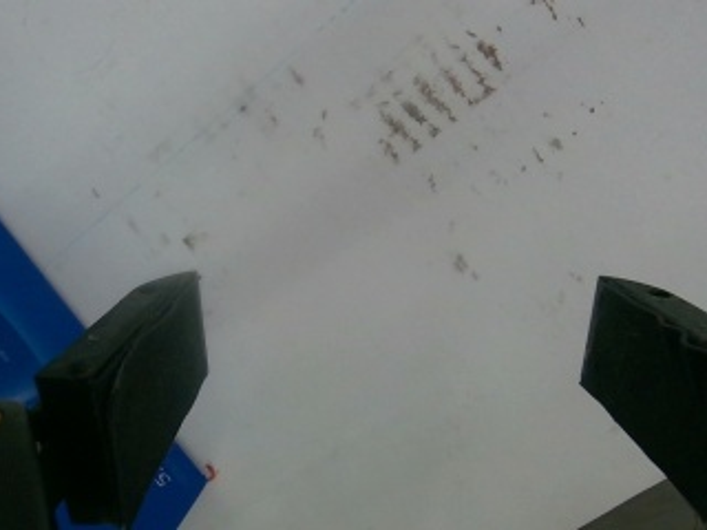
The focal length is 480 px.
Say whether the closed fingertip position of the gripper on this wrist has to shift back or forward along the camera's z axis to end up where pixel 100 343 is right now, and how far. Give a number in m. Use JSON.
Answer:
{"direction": "back", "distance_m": 0.044}

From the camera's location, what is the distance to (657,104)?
0.23 metres

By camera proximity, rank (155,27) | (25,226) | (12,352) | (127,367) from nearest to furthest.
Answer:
(127,367) → (12,352) → (155,27) → (25,226)

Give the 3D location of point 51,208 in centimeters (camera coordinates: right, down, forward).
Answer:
(-16.6, -3.1, 26.0)

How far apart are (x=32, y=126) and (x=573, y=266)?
0.30 metres

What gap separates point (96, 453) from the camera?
2.50 inches

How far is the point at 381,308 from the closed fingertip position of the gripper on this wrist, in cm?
14.4

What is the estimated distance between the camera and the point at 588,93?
9.22 inches

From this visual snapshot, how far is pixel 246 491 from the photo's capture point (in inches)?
10.97

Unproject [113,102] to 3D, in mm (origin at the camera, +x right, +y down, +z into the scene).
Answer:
(-126, -85, 249)

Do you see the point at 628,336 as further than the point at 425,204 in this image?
No

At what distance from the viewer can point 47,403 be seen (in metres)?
0.06

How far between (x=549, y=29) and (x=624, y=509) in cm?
25.7

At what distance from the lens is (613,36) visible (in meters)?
0.23

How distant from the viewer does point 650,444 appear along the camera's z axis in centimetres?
8.0

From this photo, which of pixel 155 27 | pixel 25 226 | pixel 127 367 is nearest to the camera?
pixel 127 367

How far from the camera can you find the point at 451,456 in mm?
267

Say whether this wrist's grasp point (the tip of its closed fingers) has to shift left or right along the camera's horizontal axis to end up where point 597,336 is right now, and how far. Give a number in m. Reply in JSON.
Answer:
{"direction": "right", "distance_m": 0.040}

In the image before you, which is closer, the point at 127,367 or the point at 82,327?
the point at 127,367

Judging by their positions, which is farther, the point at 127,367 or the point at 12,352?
the point at 12,352

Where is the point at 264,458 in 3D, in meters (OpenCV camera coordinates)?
(-0.052, 0.111, 0.275)

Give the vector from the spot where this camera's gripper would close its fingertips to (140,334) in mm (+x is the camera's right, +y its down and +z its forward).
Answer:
(-40, 3, -41)

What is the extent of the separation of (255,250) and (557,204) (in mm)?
158

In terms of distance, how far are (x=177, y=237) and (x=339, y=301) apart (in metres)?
0.09

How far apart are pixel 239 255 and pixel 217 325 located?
0.138 ft

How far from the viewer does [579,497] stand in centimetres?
26.7

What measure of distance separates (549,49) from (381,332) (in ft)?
0.54
